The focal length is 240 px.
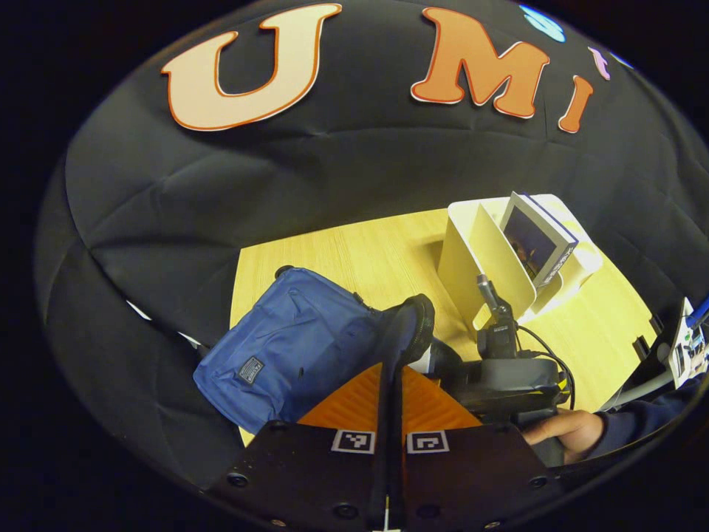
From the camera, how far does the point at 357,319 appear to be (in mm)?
358

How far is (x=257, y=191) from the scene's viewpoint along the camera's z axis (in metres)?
0.462

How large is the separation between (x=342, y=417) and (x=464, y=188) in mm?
685

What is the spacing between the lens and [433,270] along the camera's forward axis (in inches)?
20.63

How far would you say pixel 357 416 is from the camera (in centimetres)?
8.1

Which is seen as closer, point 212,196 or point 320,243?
point 212,196

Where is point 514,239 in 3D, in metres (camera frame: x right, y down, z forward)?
(0.307, -0.061, 0.380)

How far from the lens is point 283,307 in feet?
1.196

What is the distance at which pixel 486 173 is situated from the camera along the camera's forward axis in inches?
21.36

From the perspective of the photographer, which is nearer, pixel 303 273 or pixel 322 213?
pixel 303 273

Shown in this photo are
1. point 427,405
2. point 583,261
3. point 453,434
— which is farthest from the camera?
point 583,261

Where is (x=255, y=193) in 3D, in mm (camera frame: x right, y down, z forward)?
(-221, -178, 468)

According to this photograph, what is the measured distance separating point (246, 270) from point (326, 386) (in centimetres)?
41.7

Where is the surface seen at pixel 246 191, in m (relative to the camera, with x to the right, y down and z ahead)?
(-0.239, -0.183, 0.452)

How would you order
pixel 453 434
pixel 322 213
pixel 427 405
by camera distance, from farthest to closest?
pixel 322 213, pixel 427 405, pixel 453 434

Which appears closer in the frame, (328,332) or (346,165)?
(328,332)

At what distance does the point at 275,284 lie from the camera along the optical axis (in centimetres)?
39.6

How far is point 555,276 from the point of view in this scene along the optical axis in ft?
1.059

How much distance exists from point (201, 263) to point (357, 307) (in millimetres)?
487

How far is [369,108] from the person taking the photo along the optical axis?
340mm

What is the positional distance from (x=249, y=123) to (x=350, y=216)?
37.7 cm

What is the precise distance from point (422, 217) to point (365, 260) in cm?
24.2

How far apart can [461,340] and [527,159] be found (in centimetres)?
63.2
